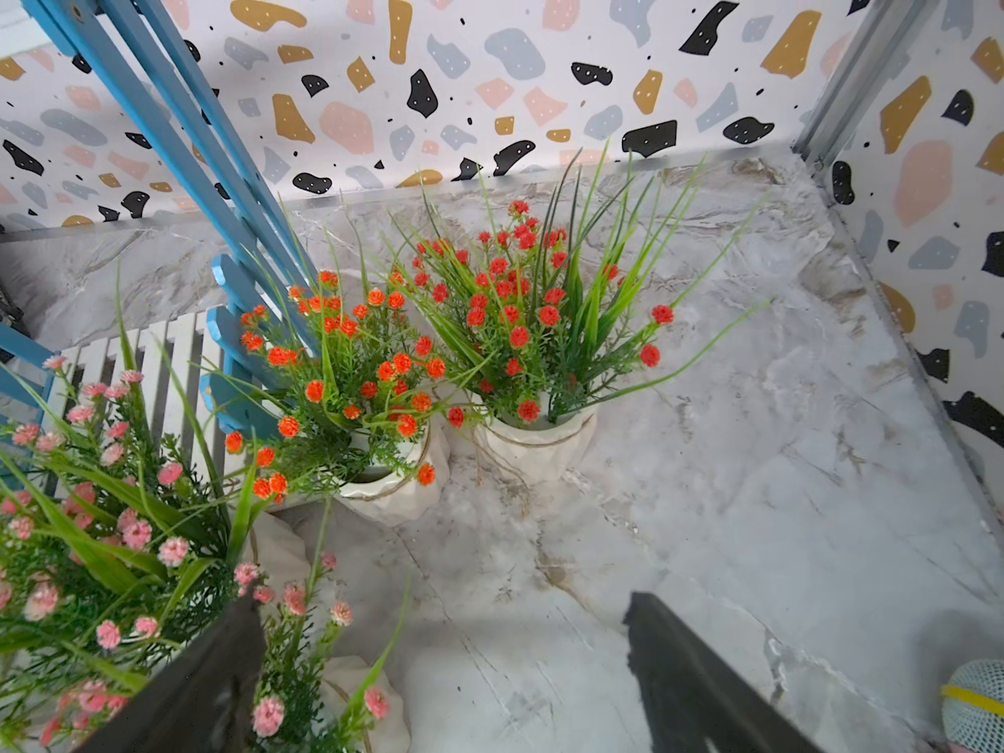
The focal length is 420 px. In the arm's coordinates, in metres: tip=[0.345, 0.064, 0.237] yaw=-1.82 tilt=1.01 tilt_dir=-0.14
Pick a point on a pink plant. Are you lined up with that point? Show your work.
Pink plant: at (268, 713)
Spot straight below the gripper: (507, 639)
Gap right in the image ~ -0.081 m
Gap up in the image ~ -0.026 m
Image right, in the arm's axes = (cos(yaw), sin(yaw)) = (cos(-1.82), sin(-1.82)) = (-0.247, -0.969)
Image up, in the arm's axes = (-sin(yaw), cos(yaw)) = (0.969, -0.247)
Move = gap right * image right + gap up * image up = -0.081 * (-0.247, -0.969) + (-0.026) * (0.969, -0.247) = (-0.005, 0.085) m
New position = tip + move = (0.345, 0.064) + (-0.005, 0.085) = (0.340, 0.149) m
Distance to move = sqrt((-0.005)**2 + 0.085**2) = 0.085 m
Lined up (within 0.02 m)? 0.085 >= 0.02, so no
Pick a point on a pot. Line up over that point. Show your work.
Pot: at (398, 492)
Spot straight below the gripper: (507, 639)
Gap right in the image ~ -0.058 m
Gap up in the image ~ 0.072 m
Image right, in the arm's axes = (cos(yaw), sin(yaw)) = (cos(-1.82), sin(-1.82)) = (-0.247, -0.969)
Image up, in the arm's axes = (-sin(yaw), cos(yaw)) = (0.969, -0.247)
Move = gap right * image right + gap up * image up = -0.058 * (-0.247, -0.969) + 0.072 * (0.969, -0.247) = (0.084, 0.038) m
New position = tip + move = (0.345, 0.064) + (0.084, 0.038) = (0.429, 0.102) m
Distance to move = sqrt(0.084**2 + 0.038**2) = 0.092 m
Lined up before moving (within 0.02 m)? 0.092 >= 0.02, so no
